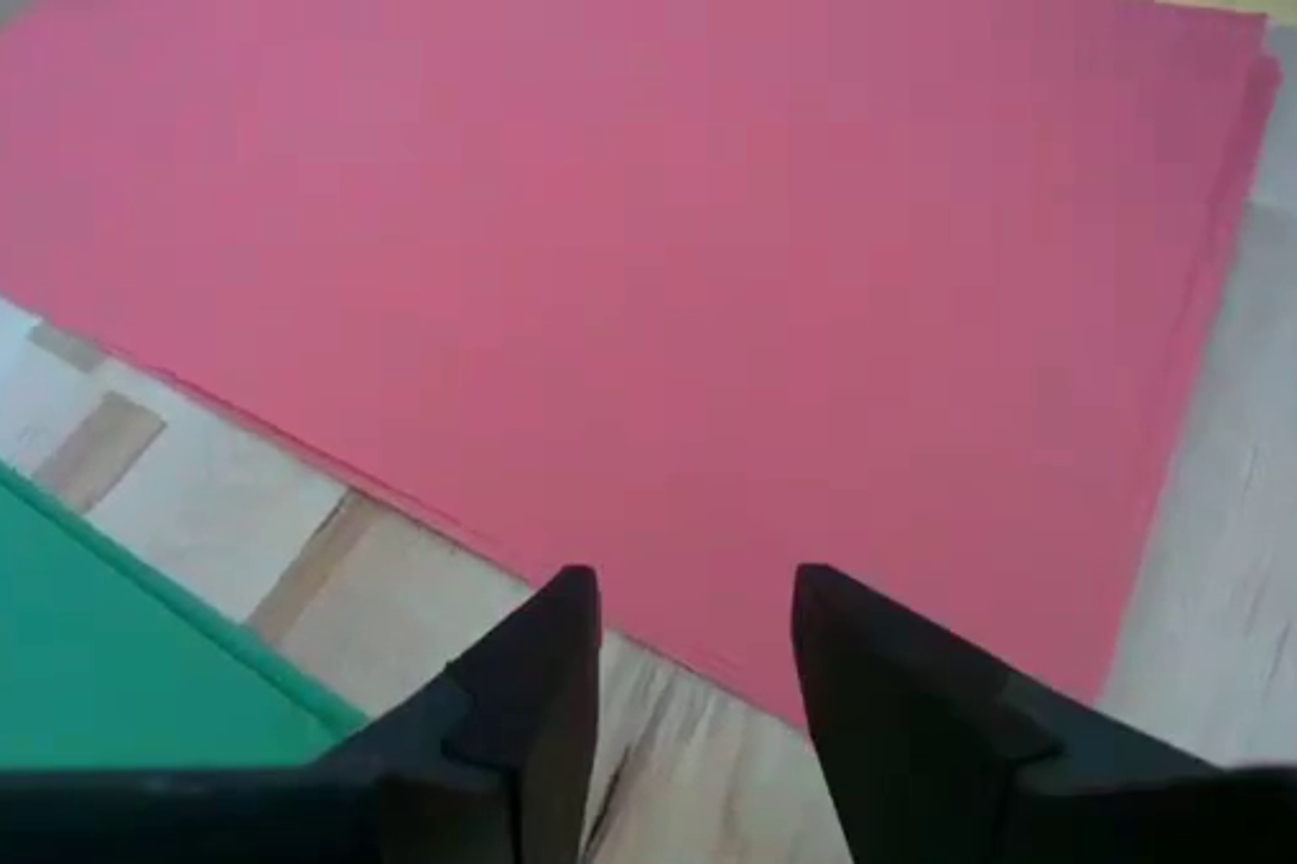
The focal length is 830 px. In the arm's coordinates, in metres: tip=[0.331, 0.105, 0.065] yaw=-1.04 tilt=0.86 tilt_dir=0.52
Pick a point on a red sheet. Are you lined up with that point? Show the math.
Red sheet: pixel (651, 284)
Spot straight below the gripper: (680, 712)
Gap right in the picture ≈ -0.005 m
Gap up in the picture ≈ 0.099 m
Picture right, in the arm's axes = (cos(yaw), sin(yaw)) = (cos(-1.04), sin(-1.04)) = (0.506, -0.862)
Picture up, in the arm's axes = (-sin(yaw), cos(yaw)) = (0.862, 0.506)
Move = gap right × picture right + gap up × picture up = -0.005 × (0.506, -0.862) + 0.099 × (0.862, 0.506) = (0.083, 0.054) m
Target = tip + move = (0.331, 0.105) + (0.083, 0.054) = (0.414, 0.159) m
Length of the move = √(0.083² + 0.054²) = 0.099 m
Lined up (within 0.02 m)? 0.099 ≥ 0.02, so no
